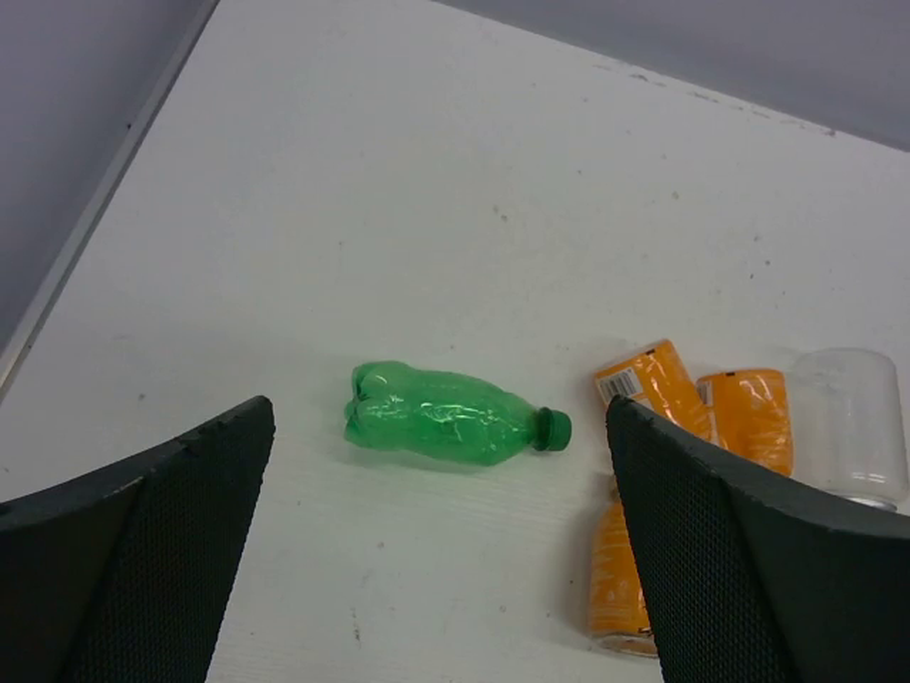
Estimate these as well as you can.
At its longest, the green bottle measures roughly 6.2 in.
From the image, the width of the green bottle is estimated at 2.2 in.
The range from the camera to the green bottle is 14.4 in.
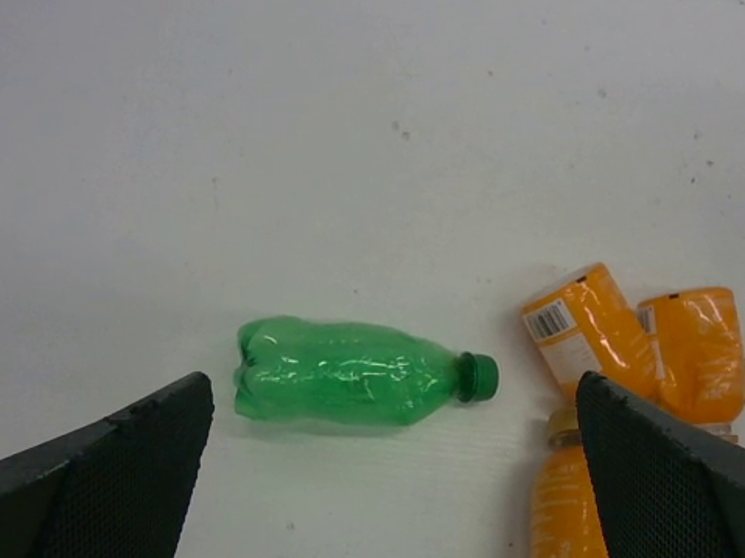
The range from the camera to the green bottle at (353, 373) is 13.6 in.
